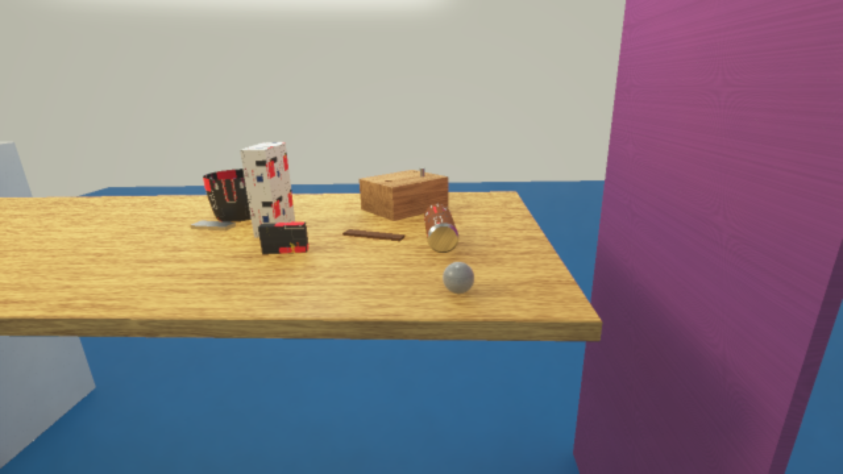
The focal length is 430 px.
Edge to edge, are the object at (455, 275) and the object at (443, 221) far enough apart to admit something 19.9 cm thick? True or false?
false
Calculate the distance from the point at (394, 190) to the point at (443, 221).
about 20.8 cm
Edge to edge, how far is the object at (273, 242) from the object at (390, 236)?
about 8.3 cm
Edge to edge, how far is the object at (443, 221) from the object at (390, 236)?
about 4.1 cm
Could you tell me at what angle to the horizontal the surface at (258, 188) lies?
about 90°
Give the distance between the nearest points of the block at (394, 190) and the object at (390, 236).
about 8.8 cm
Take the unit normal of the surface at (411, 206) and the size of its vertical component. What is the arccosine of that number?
about 90°
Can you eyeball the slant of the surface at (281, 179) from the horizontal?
about 90°
